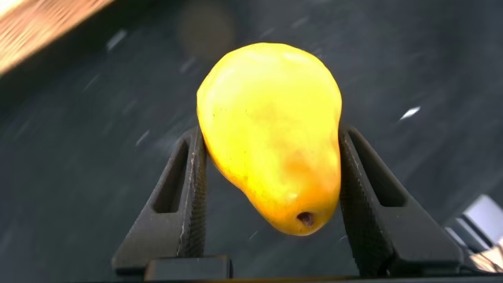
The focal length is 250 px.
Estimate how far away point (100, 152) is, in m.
0.207
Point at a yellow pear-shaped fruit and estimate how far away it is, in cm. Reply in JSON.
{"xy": [269, 103], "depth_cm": 8.8}
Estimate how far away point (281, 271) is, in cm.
28.6
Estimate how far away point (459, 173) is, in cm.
35.5
